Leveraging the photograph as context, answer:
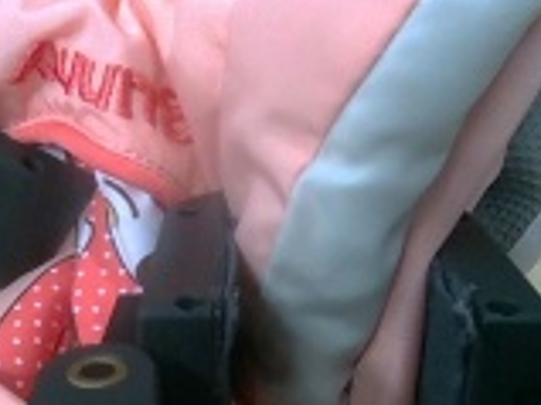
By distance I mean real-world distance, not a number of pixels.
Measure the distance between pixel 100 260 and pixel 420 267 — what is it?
0.041 meters

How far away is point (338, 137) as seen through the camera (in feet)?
0.246

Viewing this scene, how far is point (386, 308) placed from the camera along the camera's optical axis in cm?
8.4

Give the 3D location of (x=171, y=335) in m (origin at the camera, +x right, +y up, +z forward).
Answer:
(-0.009, -0.012, 0.068)

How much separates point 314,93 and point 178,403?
0.111ft

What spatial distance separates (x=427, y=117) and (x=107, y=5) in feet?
0.171

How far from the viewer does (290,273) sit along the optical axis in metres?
0.081

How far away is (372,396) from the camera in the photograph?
87 mm

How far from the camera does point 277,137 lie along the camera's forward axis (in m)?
0.080

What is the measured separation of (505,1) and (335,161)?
2.2 centimetres

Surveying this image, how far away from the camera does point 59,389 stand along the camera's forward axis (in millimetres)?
61

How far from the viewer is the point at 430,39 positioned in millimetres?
70

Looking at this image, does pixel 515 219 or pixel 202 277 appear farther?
pixel 515 219

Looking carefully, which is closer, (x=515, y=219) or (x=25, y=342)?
(x=25, y=342)

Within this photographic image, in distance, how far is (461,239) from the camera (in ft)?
0.288

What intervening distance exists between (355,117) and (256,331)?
2.9 cm

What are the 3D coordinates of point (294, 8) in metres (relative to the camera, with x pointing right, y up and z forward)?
(0.002, 0.020, 0.077)

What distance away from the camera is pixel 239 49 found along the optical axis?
82 mm

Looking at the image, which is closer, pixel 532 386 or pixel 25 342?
pixel 532 386

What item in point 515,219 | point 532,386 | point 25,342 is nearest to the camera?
point 532,386

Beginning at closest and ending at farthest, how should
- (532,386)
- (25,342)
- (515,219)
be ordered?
(532,386), (25,342), (515,219)

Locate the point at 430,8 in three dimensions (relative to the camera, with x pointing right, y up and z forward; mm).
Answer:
(15, 18, 70)

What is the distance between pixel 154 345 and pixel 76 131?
0.146 feet
